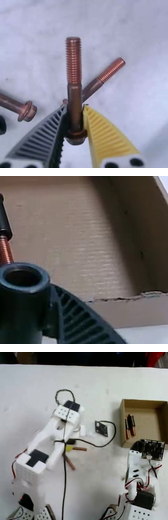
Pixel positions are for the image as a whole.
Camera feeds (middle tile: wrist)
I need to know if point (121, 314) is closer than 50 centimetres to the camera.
yes
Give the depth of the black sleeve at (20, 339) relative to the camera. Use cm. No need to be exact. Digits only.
13
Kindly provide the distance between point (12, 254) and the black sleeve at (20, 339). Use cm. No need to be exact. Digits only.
13
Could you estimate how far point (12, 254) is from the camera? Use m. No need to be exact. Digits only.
0.25
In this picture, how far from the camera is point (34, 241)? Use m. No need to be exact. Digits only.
0.26
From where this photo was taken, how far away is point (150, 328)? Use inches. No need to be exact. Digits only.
10
